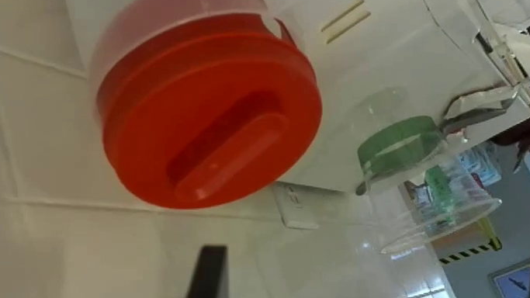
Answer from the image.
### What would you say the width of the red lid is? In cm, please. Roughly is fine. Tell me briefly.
Around 11 cm across.

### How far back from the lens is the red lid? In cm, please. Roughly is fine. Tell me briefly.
About 27 cm from the camera.

